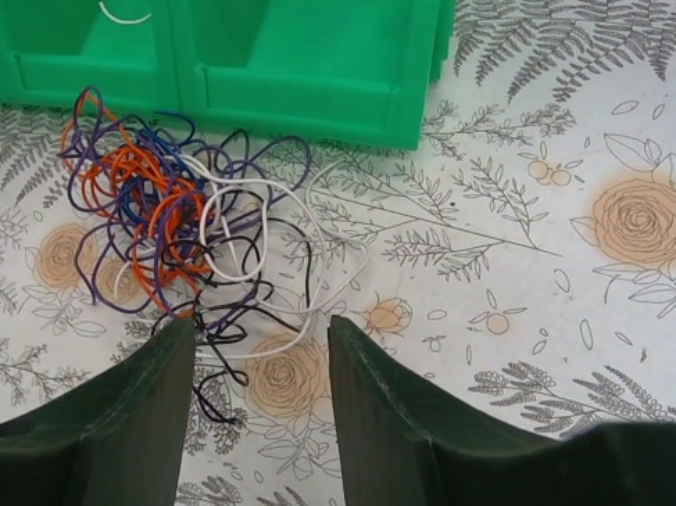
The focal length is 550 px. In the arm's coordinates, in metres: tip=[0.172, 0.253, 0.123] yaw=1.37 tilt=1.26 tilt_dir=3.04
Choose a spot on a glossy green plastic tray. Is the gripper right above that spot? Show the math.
Glossy green plastic tray: pixel (310, 29)
Spot straight below the gripper: (332, 387)
Offset right in the picture ≈ -0.003 m
Offset up in the picture ≈ 0.200 m
Picture right, in the arm's axes = (cos(yaw), sin(yaw)) = (cos(1.37), sin(1.37)) = (0.199, 0.980)
Picture up, in the arm's axes = (-sin(yaw), cos(yaw)) = (-0.980, 0.199)
Move = offset right × picture right + offset up × picture up = -0.003 × (0.199, 0.980) + 0.200 × (-0.980, 0.199) = (-0.197, 0.037) m
Target = tip + move = (0.172, 0.253) + (-0.197, 0.037) = (-0.025, 0.290) m
Length of the move = √((-0.197)² + 0.037²) = 0.200 m
Lined up (within 0.02 m)? 0.200 ≥ 0.02, so no
